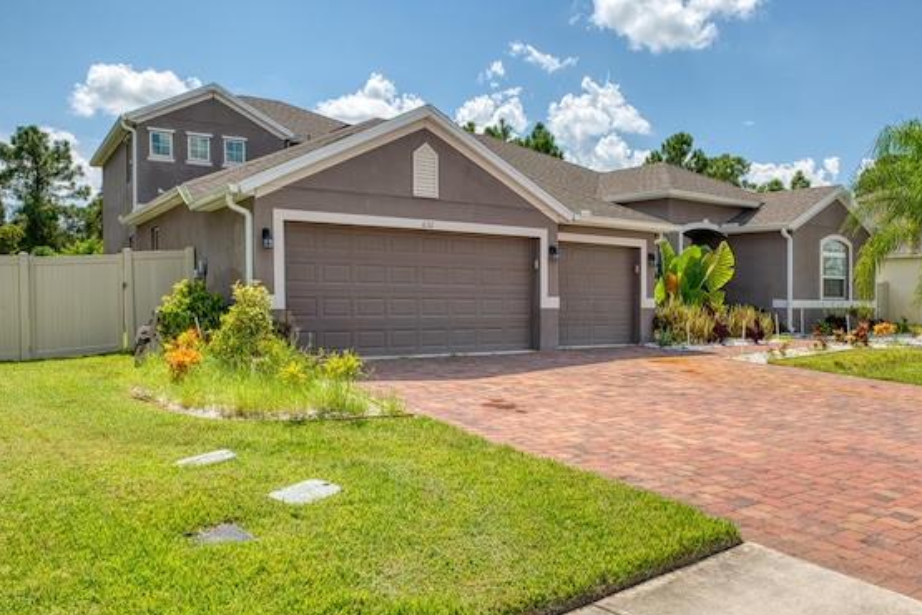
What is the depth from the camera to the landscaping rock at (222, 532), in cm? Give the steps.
Edge pixels: (192, 537), (252, 536)
True size parallel to the image plane ≈ 34.8 cm
Size in the image = sqrt((252 - 192)^2 + (537 - 536)^2) = 60 px
Focal length ≈ 740 px
Distance from the camera = focal length * true size / size in the image = 740 * 34.8 / 60 = 429.2 cm
